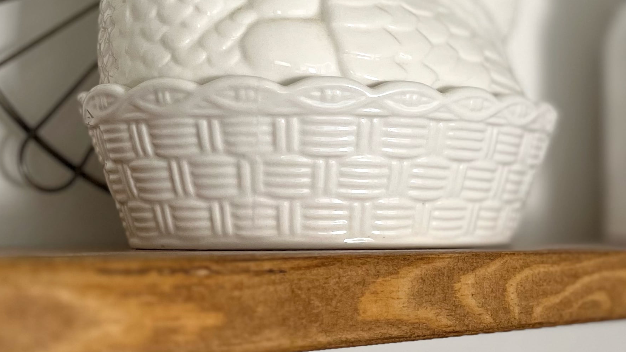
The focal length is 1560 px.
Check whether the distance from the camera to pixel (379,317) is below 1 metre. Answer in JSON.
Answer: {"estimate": true}
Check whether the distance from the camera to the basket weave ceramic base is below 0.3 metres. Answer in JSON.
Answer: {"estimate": false}
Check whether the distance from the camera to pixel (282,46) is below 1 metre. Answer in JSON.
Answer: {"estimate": true}
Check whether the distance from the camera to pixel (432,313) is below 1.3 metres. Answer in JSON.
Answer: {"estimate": true}
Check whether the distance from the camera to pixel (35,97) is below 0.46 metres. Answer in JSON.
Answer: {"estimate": false}
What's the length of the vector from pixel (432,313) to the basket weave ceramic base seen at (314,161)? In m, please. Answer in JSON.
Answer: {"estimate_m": 0.079}
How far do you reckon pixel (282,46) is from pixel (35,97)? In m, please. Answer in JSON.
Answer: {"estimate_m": 0.184}
